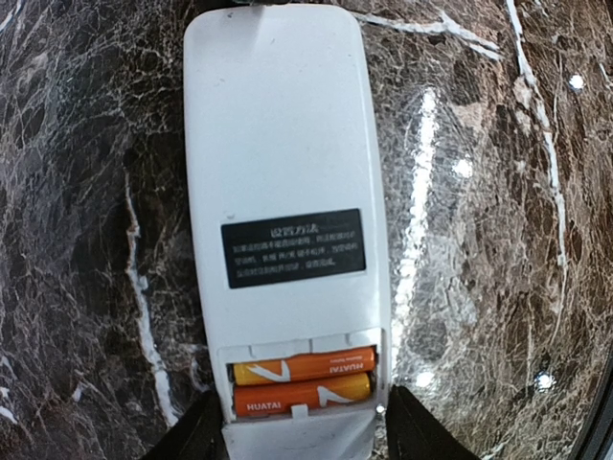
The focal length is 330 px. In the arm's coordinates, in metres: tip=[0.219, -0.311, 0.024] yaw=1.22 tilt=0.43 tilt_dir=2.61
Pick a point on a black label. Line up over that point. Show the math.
Black label: at (294, 248)
Spot straight below the gripper: (306, 405)
Offset right in the image ~ -0.003 m
Offset up in the image ~ 0.049 m
Image right, in the arm's axes = (cos(yaw), sin(yaw)) = (cos(1.22), sin(1.22)) = (0.344, 0.939)
Image up, in the arm's axes = (-sin(yaw), cos(yaw)) = (-0.939, 0.344)
Move = offset right * image right + offset up * image up = -0.003 * (0.344, 0.939) + 0.049 * (-0.939, 0.344) = (-0.047, 0.014) m
New position = tip + move = (0.219, -0.311) + (-0.047, 0.014) = (0.172, -0.297) m
Distance to move = sqrt((-0.047)**2 + 0.014**2) = 0.049 m
Lined up already (within 0.02 m)? 0.049 >= 0.02, so no
